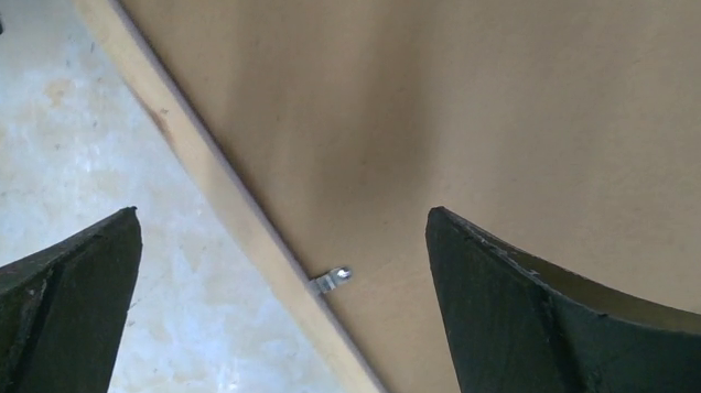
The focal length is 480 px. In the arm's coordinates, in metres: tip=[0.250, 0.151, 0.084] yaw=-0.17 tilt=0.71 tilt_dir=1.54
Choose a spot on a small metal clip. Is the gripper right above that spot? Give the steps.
Small metal clip: pixel (336, 276)
Where the gripper would land: (303, 173)
Gap right in the image ≈ 0.015 m
Gap up in the image ≈ -0.048 m
Image right, in the arm's axes = (cos(yaw), sin(yaw)) = (cos(-0.17), sin(-0.17)) = (0.986, -0.169)
Image up, in the arm's axes = (-sin(yaw), cos(yaw)) = (0.169, 0.986)
Move = gap right × image right + gap up × image up = 0.015 × (0.986, -0.169) + (-0.048) × (0.169, 0.986) = (0.007, -0.050) m
New position = tip + move = (0.250, 0.151) + (0.007, -0.050) = (0.257, 0.101) m
Length of the move = √(0.007² + (-0.050)²) = 0.050 m
Lined up (within 0.02 m)? 0.050 ≥ 0.02, so no
